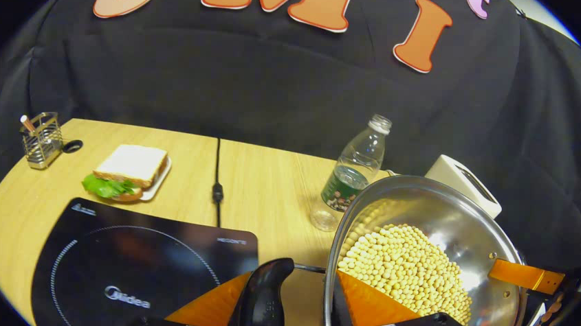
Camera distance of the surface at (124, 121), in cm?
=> ~50.1 centimeters
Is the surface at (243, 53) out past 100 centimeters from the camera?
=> nope
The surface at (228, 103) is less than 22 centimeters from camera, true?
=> nope
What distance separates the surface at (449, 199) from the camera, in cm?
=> ~21.2 centimeters
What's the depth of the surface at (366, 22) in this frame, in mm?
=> ~416 millimeters
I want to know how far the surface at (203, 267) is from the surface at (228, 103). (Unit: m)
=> ~0.452 meters
